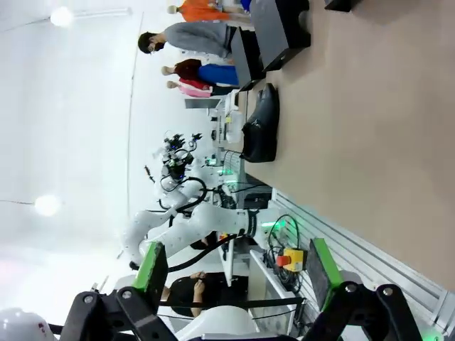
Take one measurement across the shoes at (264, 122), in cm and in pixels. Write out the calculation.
Real size ≈ 10.3 cm
Endpoints: (246, 121), (278, 124)
Size in pixels = sqrt((278 - 246)^2 + (124 - 121)^2) = 32 px
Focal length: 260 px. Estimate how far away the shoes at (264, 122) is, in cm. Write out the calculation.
Depth = focal length * real size / size in pixels = 260 * 10.3 / 32 = 83.7 cm
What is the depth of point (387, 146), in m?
0.33
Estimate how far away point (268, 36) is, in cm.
65.7
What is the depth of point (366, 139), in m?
0.38
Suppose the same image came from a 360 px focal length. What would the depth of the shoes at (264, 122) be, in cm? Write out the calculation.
Depth = focal length * real size / size in pixels = 360 * 10.3 / 32 = 115.9 cm
